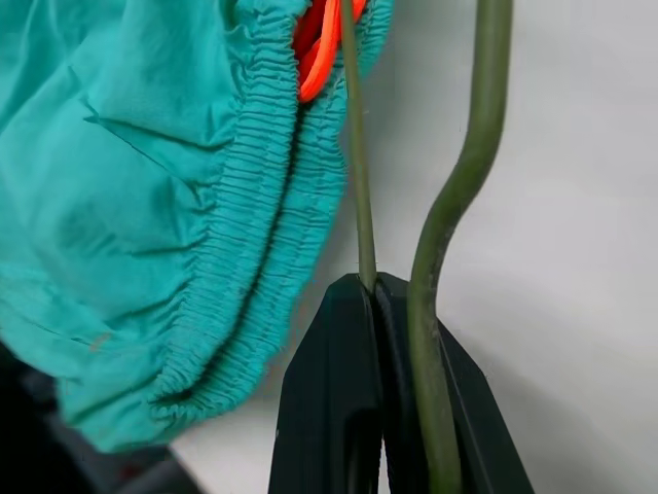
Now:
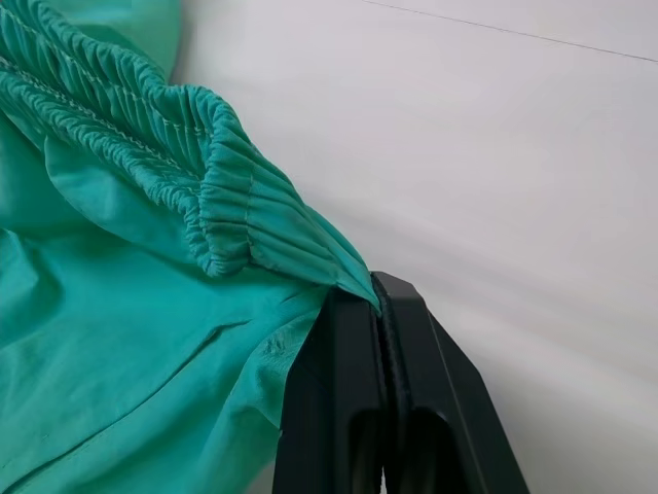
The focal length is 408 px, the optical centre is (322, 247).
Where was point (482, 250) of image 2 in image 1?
[622, 147]
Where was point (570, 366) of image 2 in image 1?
out of view
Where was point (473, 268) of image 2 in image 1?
[609, 164]
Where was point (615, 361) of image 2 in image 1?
out of view
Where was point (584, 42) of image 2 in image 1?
out of view
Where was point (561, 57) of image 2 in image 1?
out of view
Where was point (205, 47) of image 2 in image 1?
out of view
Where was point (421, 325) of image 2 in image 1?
on the gripper
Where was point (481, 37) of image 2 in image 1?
out of view
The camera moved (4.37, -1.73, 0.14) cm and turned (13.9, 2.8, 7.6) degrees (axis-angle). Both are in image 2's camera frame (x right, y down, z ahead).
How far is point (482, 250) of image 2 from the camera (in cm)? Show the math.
Same point in image 1: (622, 147)
Lens distortion: small
Without the rotation = (622, 147) rotated by (-13.9, -2.8, -7.6) degrees = (573, 215)
Parallax in x = 573 - 482 = 91 px
Pixels from centre = 573 - 322 = 251 px
Depth = (focal length × move right - pixels from centre × move ahead) / parallax = (408 × 4.37 - 251 × 0.14) / 91 = (1782.96 - 35.14) / 91 = 1747.82 / 91 = 19.2 cm
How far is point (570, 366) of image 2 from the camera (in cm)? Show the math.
Same point in image 1: out of view, so can't triangulate
Depth by eye ≈ 15.5 cm
